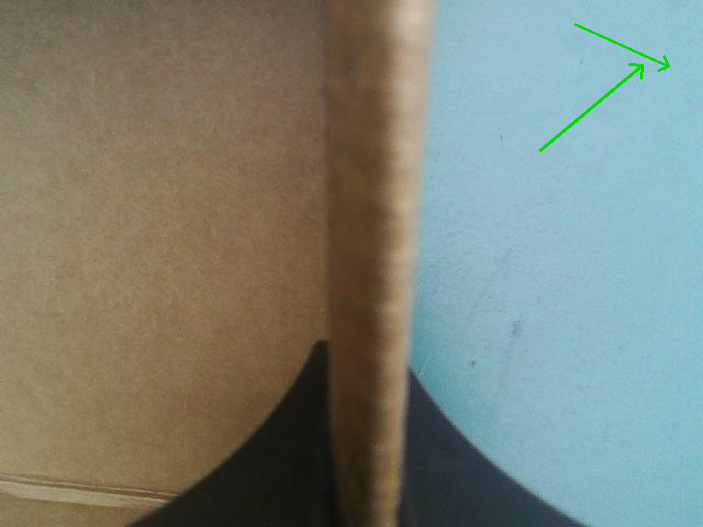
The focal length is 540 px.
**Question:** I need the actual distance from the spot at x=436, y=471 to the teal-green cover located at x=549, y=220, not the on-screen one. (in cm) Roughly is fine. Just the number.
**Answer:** 35

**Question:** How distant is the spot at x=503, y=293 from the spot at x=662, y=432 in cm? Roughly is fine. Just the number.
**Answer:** 13

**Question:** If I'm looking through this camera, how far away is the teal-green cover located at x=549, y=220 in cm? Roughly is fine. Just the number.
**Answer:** 39

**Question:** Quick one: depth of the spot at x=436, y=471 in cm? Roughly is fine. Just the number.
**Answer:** 7

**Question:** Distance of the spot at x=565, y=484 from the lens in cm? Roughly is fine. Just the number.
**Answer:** 35

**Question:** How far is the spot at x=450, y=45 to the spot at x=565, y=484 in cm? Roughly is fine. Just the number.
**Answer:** 33

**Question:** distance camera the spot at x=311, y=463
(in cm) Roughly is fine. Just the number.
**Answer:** 7

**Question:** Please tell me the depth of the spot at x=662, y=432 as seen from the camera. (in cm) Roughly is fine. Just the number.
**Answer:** 35

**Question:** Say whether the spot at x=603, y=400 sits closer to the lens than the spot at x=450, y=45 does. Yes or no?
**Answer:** yes

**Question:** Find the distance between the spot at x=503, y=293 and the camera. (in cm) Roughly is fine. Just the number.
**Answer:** 38

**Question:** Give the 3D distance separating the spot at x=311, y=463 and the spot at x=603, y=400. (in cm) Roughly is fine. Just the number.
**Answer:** 34

